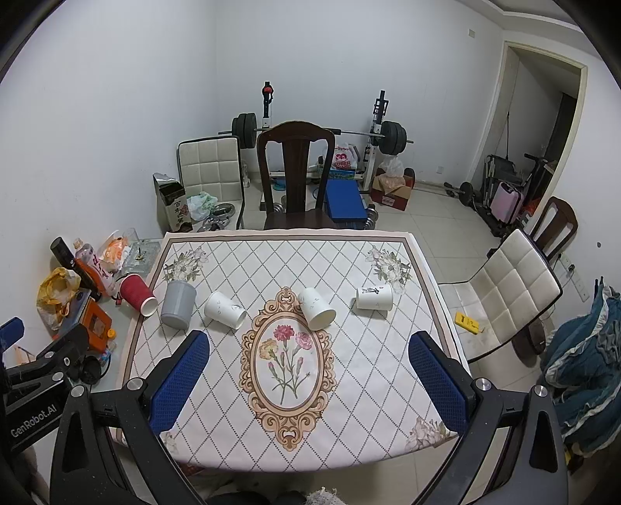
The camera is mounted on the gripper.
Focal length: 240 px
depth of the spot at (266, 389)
roughly 18 inches
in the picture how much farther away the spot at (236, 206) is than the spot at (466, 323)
roughly 19 inches
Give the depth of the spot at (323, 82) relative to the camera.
roughly 67 inches
